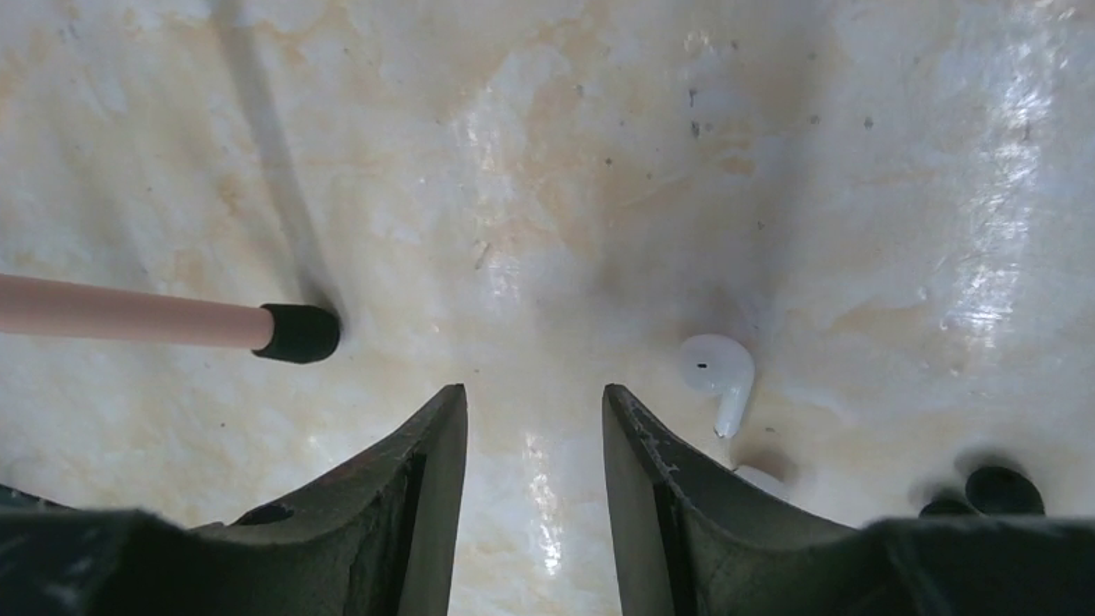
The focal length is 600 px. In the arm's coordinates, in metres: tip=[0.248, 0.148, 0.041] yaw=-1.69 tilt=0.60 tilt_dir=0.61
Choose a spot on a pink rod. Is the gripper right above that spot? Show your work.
Pink rod: pixel (10, 304)
Going straight down, the gripper lands at: (579, 343)
Gap right in the image: about -0.105 m
Gap up in the image: about 0.026 m
Image right, in the arm's axes = (cos(yaw), sin(yaw)) = (cos(-1.69), sin(-1.69)) = (-0.119, -0.993)
Image up, in the arm's axes = (-sin(yaw), cos(yaw)) = (0.993, -0.119)
Move = gap right * image right + gap up * image up = -0.105 * (-0.119, -0.993) + 0.026 * (0.993, -0.119) = (0.038, 0.101) m
Target = tip + move = (0.248, 0.148) + (0.038, 0.101) = (0.286, 0.249) m
Length of the move = sqrt(0.038^2 + 0.101^2) = 0.108 m
Lined up (within 0.02 m)? 0.108 >= 0.02, so no
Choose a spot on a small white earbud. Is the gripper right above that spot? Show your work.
Small white earbud: pixel (716, 363)
Going straight down, the gripper lands at: (579, 343)
Gap right in the image: about 0.039 m
Gap up in the image: about 0.003 m
Image right, in the arm's axes = (cos(yaw), sin(yaw)) = (cos(-1.69), sin(-1.69)) = (-0.119, -0.993)
Image up, in the arm's axes = (-sin(yaw), cos(yaw)) = (0.993, -0.119)
Move = gap right * image right + gap up * image up = 0.039 * (-0.119, -0.993) + 0.003 * (0.993, -0.119) = (-0.002, -0.039) m
Target = tip + move = (0.248, 0.148) + (-0.002, -0.039) = (0.246, 0.109) m
Length of the move = sqrt((-0.002)^2 + (-0.039)^2) = 0.039 m
Lined up (within 0.02 m)? 0.039 >= 0.02, so no
